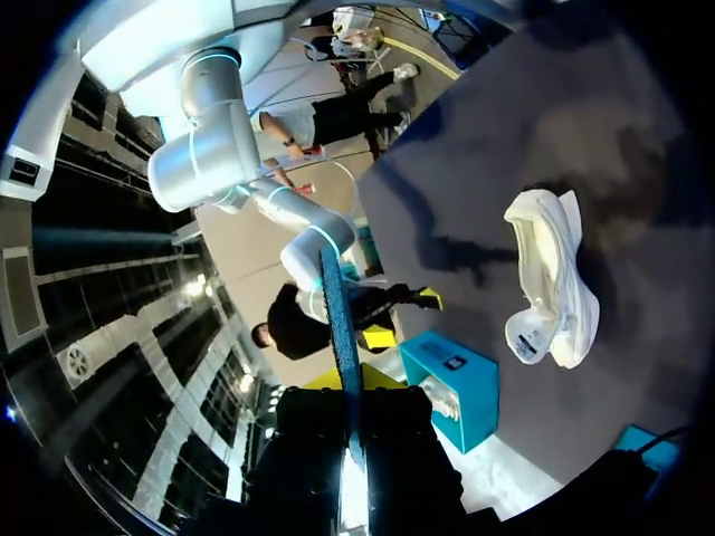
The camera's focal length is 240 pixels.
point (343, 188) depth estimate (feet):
7.2
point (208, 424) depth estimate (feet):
12.4
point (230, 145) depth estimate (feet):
0.9
